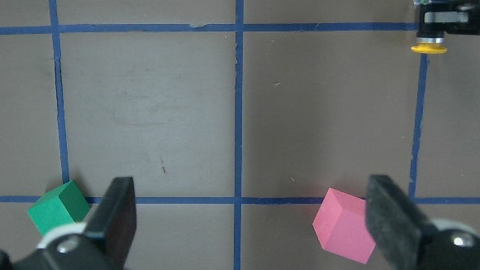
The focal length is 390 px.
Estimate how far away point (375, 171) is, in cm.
52.5
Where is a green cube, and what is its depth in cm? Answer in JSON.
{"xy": [62, 206], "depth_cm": 48.2}
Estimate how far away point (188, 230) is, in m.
0.545
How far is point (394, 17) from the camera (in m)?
0.490
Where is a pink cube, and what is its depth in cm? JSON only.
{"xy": [339, 225], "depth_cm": 46.9}
